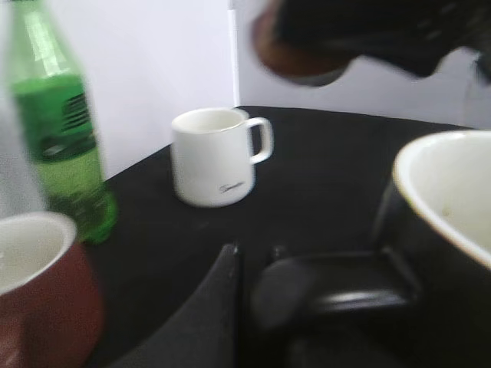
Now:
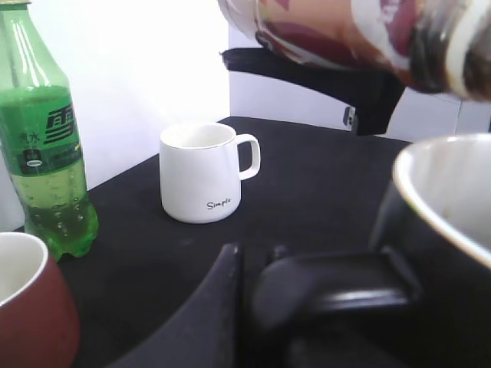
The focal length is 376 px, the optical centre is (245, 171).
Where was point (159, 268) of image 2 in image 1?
[175, 250]
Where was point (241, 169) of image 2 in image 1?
[253, 153]
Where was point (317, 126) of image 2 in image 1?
[329, 110]
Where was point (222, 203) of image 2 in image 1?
[234, 187]
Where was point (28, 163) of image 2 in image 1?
[46, 151]
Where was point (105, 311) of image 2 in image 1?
[125, 291]
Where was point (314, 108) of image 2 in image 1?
[325, 93]
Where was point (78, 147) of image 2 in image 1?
[93, 135]
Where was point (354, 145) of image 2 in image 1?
[366, 128]
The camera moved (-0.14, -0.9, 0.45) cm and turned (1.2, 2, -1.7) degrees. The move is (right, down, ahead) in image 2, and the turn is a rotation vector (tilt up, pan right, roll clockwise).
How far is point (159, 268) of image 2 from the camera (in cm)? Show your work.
Same point in image 1: (175, 250)
Lens distortion: small
With the camera's turn undone = (175, 250) rotated by (-1.2, -2, 1.7) degrees = (159, 257)
Disparity in y = 257 − 268 = -11 px
Pixels from centre = 257 − 171 = 86 px
Depth = (focal length × move down − pixels from centre × move ahead) ÷ disparity = (376 × (-0.9) − 86 × 0.45) ÷ (-11) = (-338.4 − 38.7) ÷ (-11) = -377.1 ÷ (-11) = 34.3 cm
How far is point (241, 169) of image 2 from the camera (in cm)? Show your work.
Same point in image 1: (253, 153)
Lens distortion: small
With the camera's turn undone = (253, 153) rotated by (-1.2, -2, 1.7) degrees = (240, 161)
Disparity in y = 161 − 169 = -8 px, too small to triangulate
Depth by eye ≈ 52.0 cm
